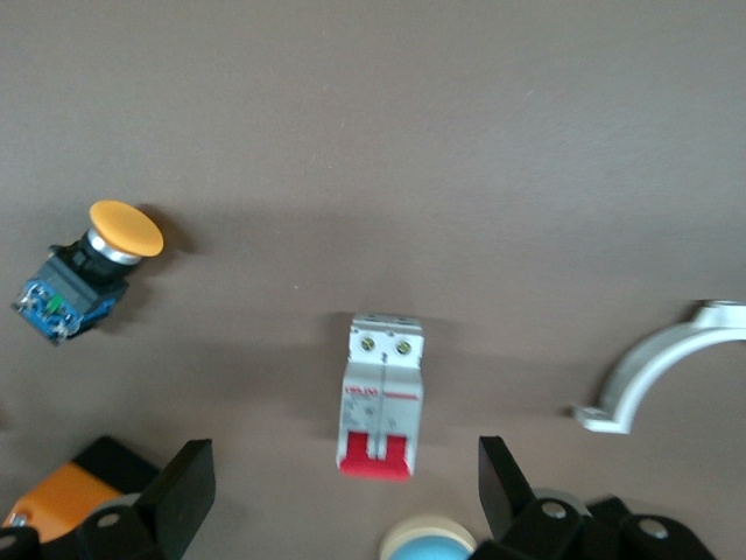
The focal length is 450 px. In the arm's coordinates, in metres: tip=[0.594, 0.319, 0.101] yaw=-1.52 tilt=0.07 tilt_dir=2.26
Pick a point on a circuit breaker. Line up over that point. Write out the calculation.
Circuit breaker: at (380, 397)
Where the gripper would land: (355, 400)
Gap right in the image ~ 0.012 m
Gap up in the image ~ 0.001 m
Image right, in the arm's axes = (cos(yaw), sin(yaw)) = (cos(-1.52), sin(-1.52)) = (0.051, -0.999)
Image up, in the arm's axes = (-sin(yaw), cos(yaw)) = (0.999, 0.051)
Move = gap right * image right + gap up * image up = 0.012 * (0.051, -0.999) + 0.001 * (0.999, 0.051) = (0.002, -0.012) m
Goal = tip + move = (0.594, 0.319) + (0.002, -0.012) = (0.596, 0.307) m
Length of the move = sqrt(0.002**2 + (-0.012)**2) = 0.012 m
Lined up before the move (within 0.02 m)? 0.012 < 0.02, so yes
